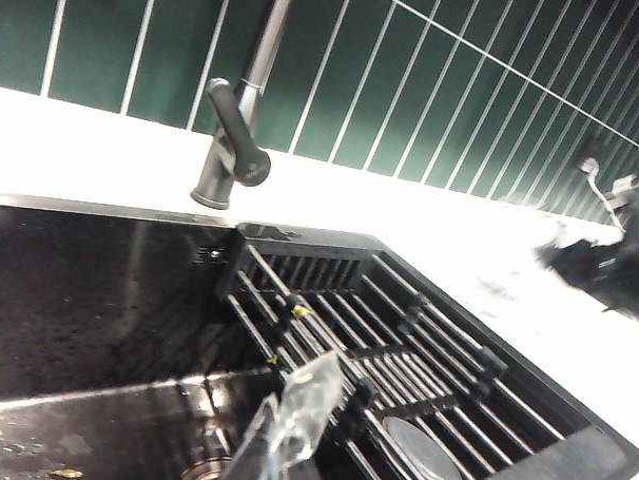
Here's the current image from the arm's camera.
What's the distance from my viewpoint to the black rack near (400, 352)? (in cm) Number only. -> 55.0
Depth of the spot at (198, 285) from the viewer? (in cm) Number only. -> 51.4
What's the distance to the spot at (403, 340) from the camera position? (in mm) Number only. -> 571
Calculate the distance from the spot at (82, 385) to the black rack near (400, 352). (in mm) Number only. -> 340
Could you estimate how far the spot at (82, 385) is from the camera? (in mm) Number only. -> 496
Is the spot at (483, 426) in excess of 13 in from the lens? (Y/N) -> Y
